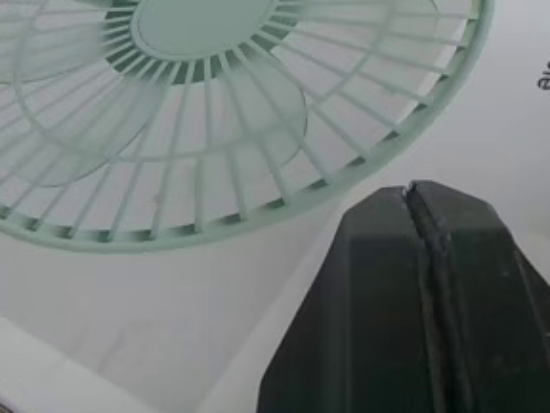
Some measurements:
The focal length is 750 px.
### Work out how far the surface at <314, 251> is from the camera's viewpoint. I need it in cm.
approximately 10.5 cm

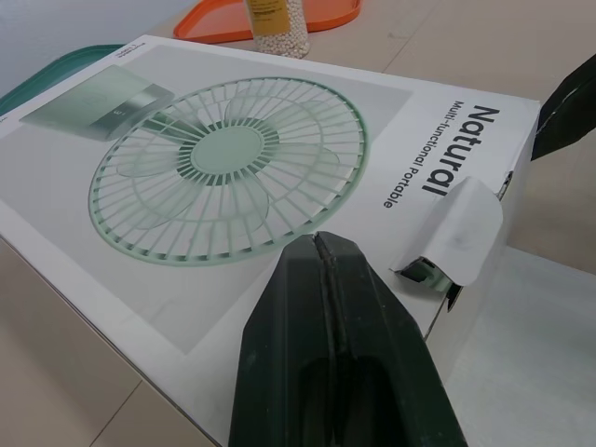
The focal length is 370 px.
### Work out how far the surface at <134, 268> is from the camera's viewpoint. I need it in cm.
approximately 11.1 cm

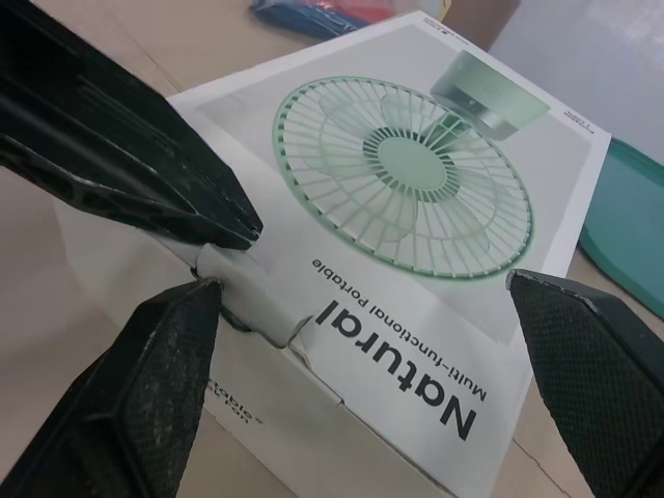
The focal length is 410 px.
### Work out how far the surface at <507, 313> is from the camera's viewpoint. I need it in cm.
approximately 11.7 cm

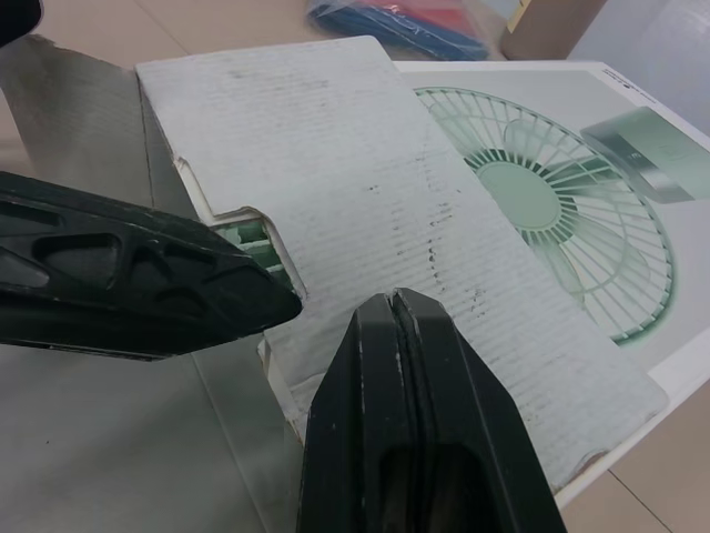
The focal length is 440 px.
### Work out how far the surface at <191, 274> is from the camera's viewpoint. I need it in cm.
approximately 7.7 cm

